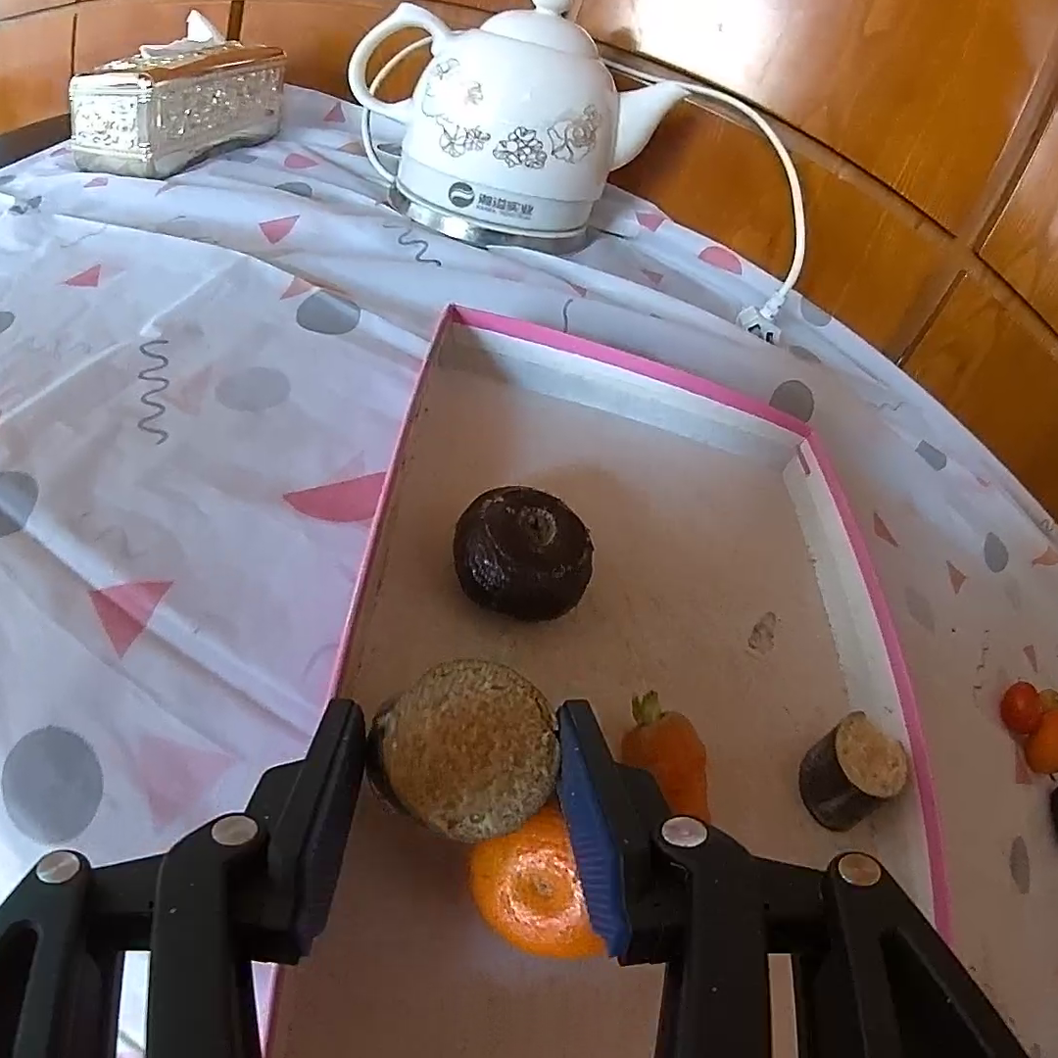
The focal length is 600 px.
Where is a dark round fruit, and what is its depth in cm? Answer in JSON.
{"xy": [522, 553], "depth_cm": 17.0}
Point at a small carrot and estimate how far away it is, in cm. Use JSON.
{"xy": [664, 743], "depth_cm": 14.8}
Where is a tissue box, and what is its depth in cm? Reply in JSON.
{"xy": [153, 111], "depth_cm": 31.8}
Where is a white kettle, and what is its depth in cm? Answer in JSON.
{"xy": [517, 120], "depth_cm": 30.0}
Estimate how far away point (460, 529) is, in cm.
17.6
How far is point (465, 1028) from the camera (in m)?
0.109
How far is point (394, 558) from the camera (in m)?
0.187
